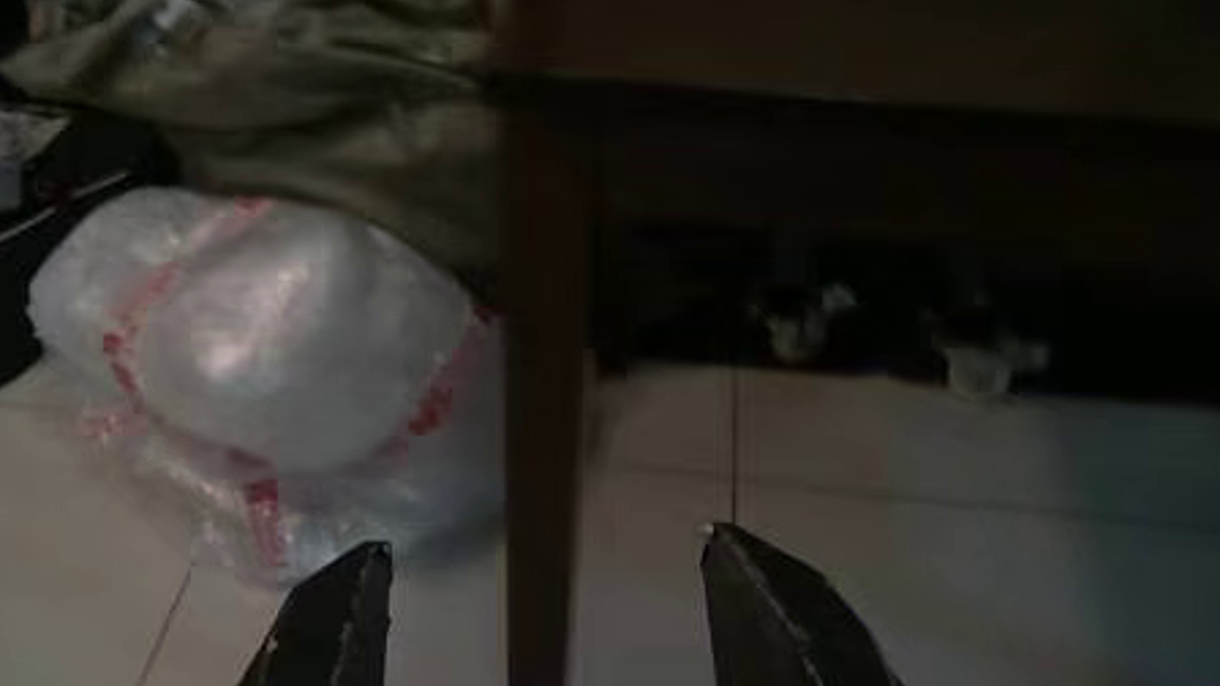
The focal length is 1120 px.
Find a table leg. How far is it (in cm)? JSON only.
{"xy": [556, 447], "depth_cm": 61.8}
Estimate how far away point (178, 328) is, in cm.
101.2
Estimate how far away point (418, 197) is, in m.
0.976
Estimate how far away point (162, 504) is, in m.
1.245
